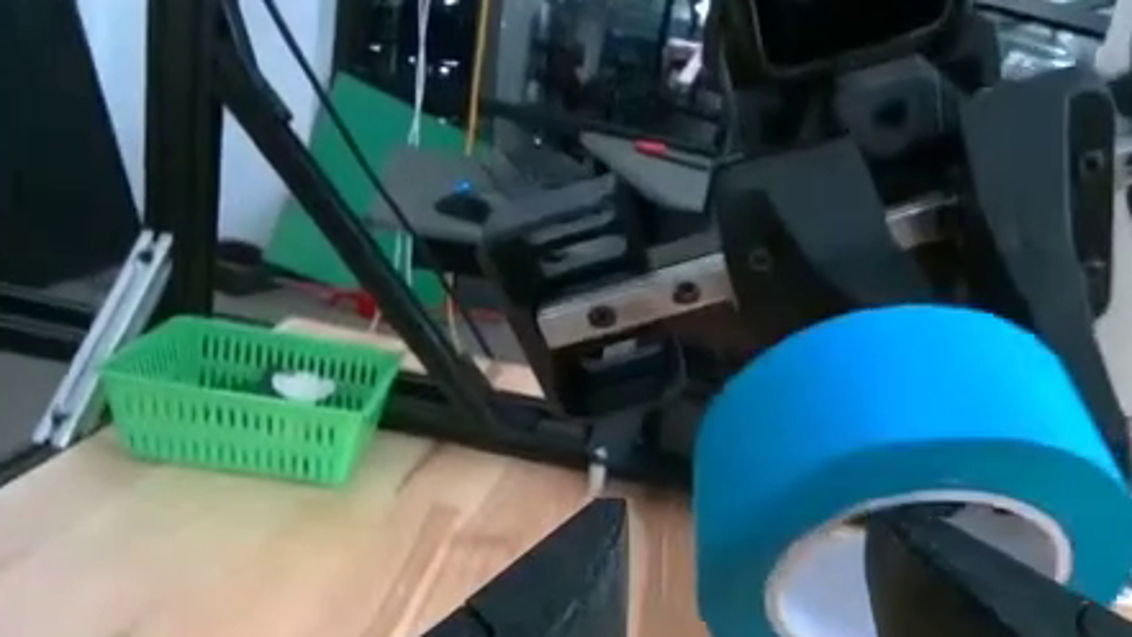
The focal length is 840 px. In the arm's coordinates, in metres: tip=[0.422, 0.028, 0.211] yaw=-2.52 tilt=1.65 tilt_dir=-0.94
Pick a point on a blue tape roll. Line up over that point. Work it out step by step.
Blue tape roll: at (907, 401)
Going straight down, the gripper lands at: (764, 528)
Offset right in the picture ~ 0.012 m
Offset up in the picture ~ -0.002 m
Picture right, in the arm's axes = (cos(yaw), sin(yaw)) = (cos(-2.52), sin(-2.52)) = (-0.813, -0.582)
Picture up, in the arm's axes = (-sin(yaw), cos(yaw)) = (0.582, -0.813)
Move = offset right * picture right + offset up * picture up = 0.012 * (-0.813, -0.582) + (-0.002) * (0.582, -0.813) = (-0.011, -0.005) m
Goal = tip + move = (0.422, 0.028) + (-0.011, -0.005) = (0.411, 0.023) m
Length of the move = sqrt((-0.011)**2 + (-0.005)**2) = 0.012 m
Lined up to begin with (within 0.02 m)? 0.012 < 0.02, so yes
